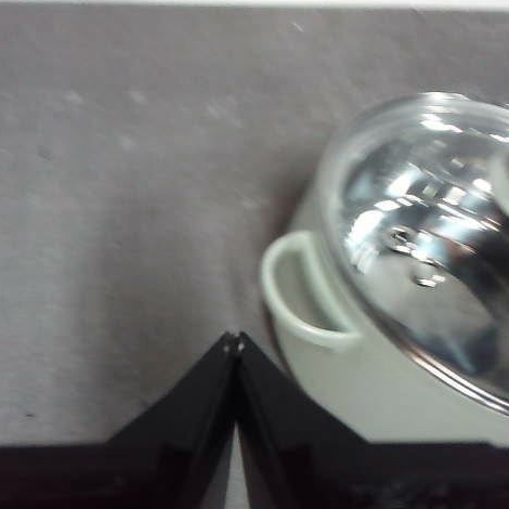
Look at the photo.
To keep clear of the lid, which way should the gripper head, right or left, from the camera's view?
left

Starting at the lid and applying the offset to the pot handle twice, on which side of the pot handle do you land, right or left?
left

